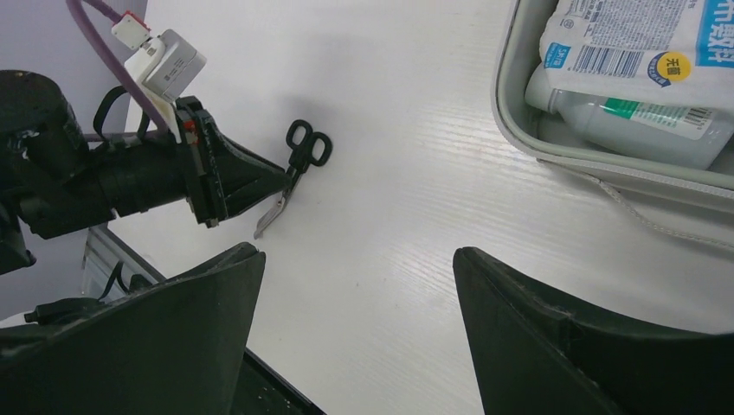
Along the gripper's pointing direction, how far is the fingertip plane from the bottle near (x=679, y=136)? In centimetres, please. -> 6.0 cm
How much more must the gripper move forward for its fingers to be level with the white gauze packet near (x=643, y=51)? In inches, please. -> 3.7 in
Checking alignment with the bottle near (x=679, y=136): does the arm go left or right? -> right
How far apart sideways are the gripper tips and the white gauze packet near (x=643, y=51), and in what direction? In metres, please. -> 0.139 m to the right
